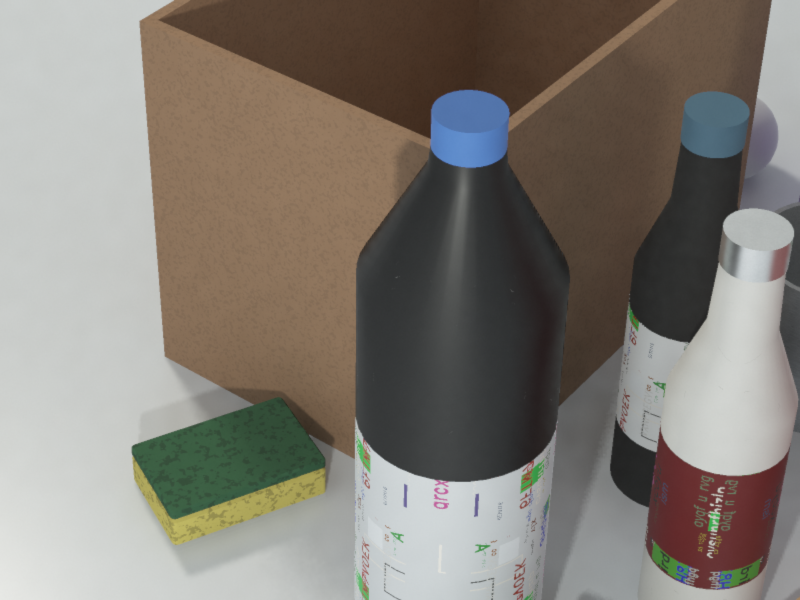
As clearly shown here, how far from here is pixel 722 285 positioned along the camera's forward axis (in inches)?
33.61

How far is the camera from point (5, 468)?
41.45 inches

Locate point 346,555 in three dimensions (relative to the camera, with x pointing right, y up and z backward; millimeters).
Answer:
(-27, -130, -1008)

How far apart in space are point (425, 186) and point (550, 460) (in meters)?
0.151

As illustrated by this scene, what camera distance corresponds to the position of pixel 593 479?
1054 mm

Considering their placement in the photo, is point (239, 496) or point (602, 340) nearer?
point (239, 496)

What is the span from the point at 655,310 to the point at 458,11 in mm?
336

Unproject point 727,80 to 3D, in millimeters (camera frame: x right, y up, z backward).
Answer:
(183, 123, -1110)

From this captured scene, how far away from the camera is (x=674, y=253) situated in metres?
0.946

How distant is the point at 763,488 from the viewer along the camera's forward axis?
0.904m

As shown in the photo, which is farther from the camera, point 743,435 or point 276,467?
point 276,467

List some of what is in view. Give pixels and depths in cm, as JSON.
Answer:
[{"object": "sponge", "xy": [228, 470], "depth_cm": 101.8}]

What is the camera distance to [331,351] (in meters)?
1.027

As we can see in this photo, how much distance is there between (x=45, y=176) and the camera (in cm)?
126.0

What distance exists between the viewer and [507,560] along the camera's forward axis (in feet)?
2.850

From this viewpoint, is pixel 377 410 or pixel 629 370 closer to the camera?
pixel 377 410

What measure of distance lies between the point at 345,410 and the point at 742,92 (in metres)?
0.300

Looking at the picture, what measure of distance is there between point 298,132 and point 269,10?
0.133 meters
